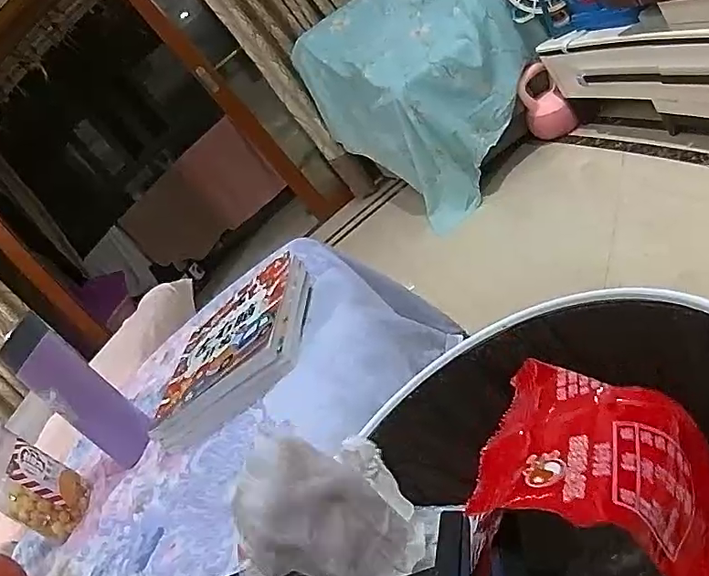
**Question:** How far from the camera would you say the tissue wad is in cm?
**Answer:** From the lens, the tissue wad is about 14.8 cm away.

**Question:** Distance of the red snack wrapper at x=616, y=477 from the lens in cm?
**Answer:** Seen from the camera, the red snack wrapper at x=616, y=477 lies at a depth of 8.7 cm.

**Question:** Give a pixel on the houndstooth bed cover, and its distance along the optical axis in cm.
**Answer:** I can't answer that: there isn't a houndstooth bed cover in the photo.

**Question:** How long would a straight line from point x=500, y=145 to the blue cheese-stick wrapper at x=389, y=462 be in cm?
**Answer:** I can't see the blue cheese-stick wrapper here.

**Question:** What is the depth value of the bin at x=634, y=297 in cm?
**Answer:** From the viewpoint of this photo, the bin at x=634, y=297 is 18.9 cm away.

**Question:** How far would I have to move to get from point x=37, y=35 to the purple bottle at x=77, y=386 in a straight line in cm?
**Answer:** Between point x=37, y=35 and the purple bottle at x=77, y=386, the distance is 324.7 cm.

